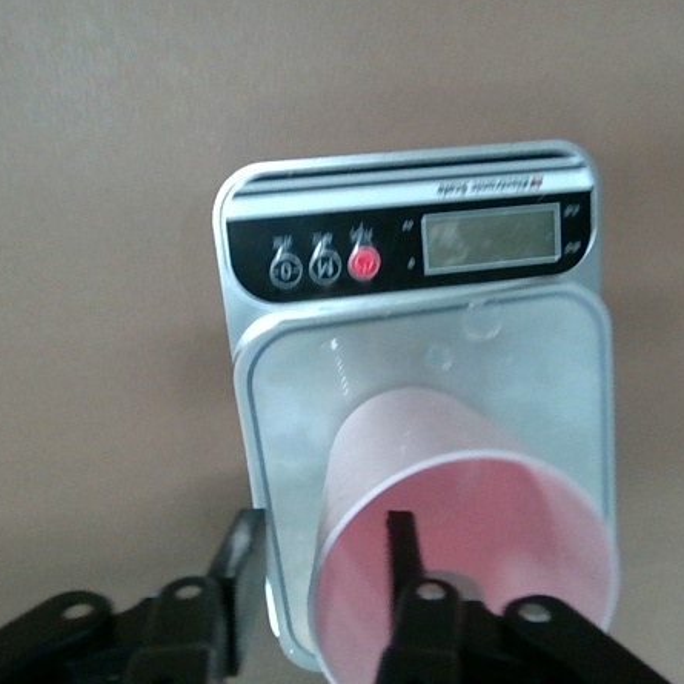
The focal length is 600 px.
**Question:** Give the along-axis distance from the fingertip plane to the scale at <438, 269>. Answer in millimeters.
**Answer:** I'd say 59 millimeters.

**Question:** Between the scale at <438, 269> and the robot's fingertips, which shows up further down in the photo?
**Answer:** In the photo, the robot's fingertips appear further down.

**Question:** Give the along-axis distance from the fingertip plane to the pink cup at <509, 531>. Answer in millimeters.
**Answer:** I'd say 31 millimeters.

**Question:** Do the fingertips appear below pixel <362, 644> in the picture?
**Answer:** No.

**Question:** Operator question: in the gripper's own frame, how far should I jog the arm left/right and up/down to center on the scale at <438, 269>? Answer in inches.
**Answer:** Aligning the claw with the scale at <438, 269> in the gripper's frame takes 1.5 inches to the right and 3.0 inches up.

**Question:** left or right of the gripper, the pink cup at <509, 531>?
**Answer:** I'm going with right.

